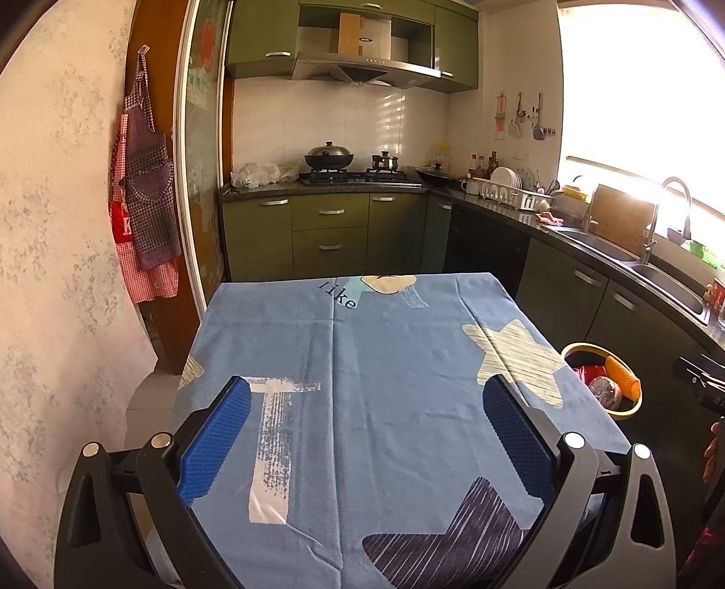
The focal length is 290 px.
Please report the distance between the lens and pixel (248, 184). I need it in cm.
~156.9cm
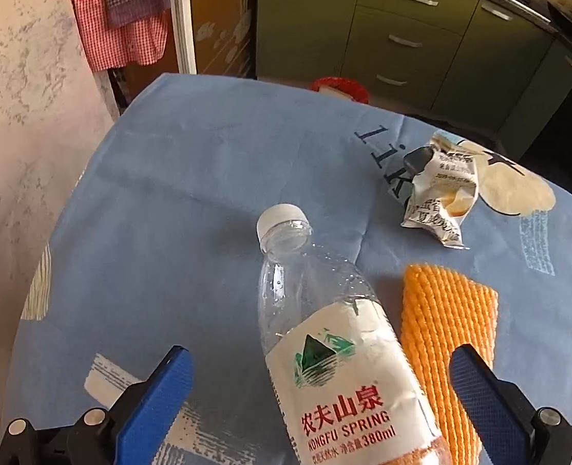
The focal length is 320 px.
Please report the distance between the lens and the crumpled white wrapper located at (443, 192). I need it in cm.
~20.3cm
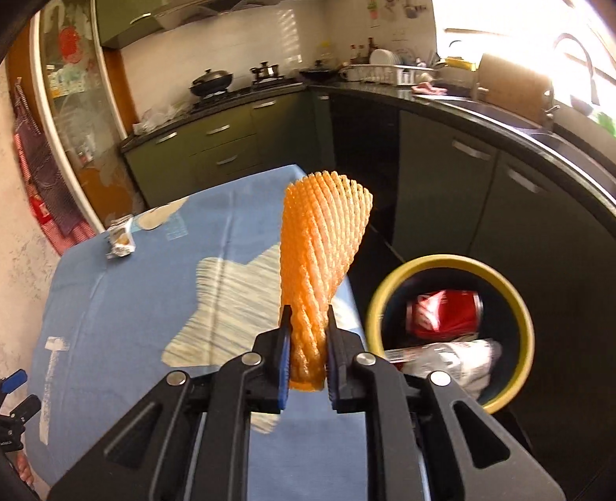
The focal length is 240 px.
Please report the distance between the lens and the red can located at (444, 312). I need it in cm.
~29.7cm
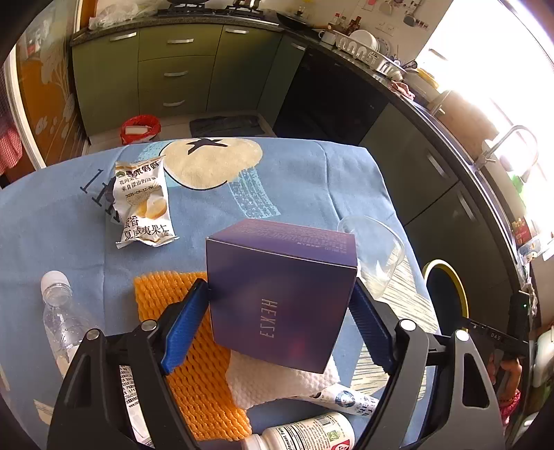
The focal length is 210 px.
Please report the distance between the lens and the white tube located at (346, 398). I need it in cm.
~12.5cm
